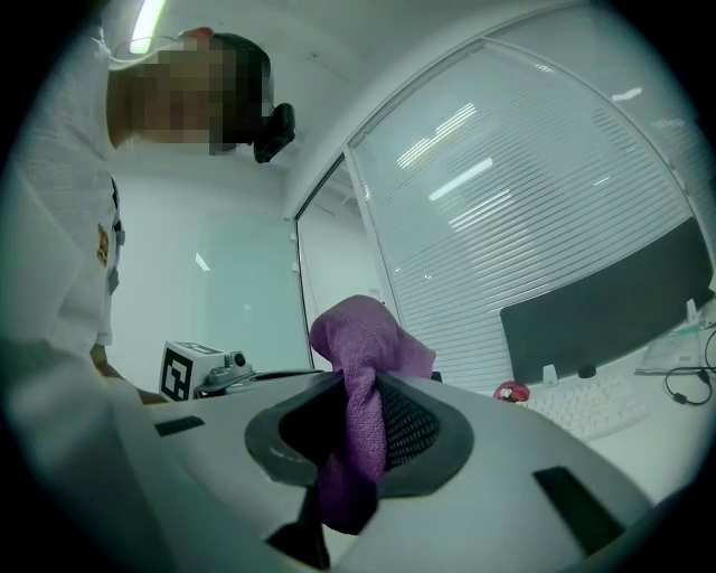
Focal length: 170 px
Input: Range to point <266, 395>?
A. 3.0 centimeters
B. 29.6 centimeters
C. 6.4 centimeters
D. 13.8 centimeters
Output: C.
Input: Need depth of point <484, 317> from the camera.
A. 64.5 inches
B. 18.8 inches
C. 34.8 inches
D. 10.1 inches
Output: B.
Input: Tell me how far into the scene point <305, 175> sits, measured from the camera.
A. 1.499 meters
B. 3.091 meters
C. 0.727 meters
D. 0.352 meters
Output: A.
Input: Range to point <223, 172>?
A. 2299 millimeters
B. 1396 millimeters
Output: B.
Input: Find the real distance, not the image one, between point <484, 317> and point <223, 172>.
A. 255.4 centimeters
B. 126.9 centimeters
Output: A.
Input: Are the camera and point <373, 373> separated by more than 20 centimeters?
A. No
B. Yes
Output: A.
